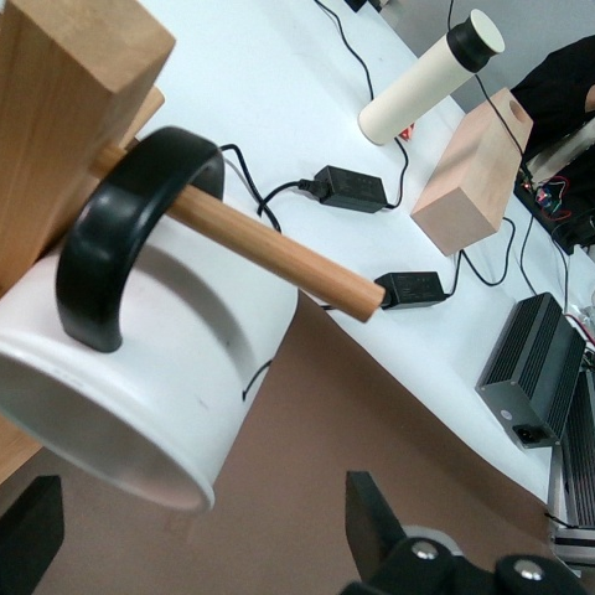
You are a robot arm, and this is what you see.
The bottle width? Approximately 0.06 meters.
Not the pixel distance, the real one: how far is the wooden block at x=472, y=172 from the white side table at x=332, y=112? That's roughly 0.24 meters.
